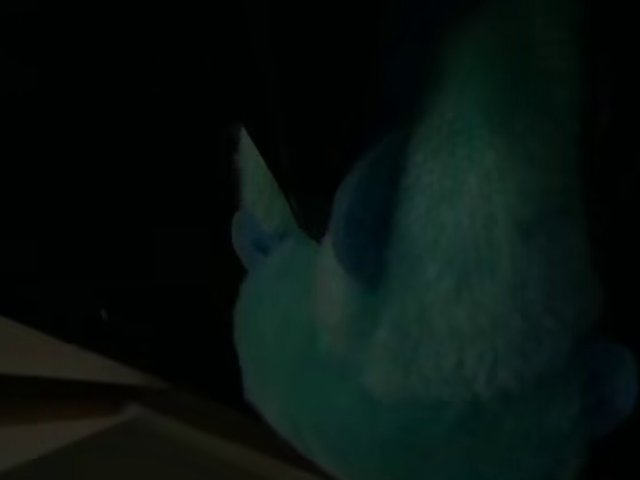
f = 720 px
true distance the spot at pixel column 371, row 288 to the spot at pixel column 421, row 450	2.4 cm
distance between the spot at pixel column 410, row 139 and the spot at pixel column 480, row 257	1.5 cm
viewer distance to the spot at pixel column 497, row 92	7.2 cm
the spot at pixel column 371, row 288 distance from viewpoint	8.4 cm
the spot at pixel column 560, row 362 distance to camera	8.2 cm
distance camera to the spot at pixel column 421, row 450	9.2 cm
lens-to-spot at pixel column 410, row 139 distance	7.7 cm
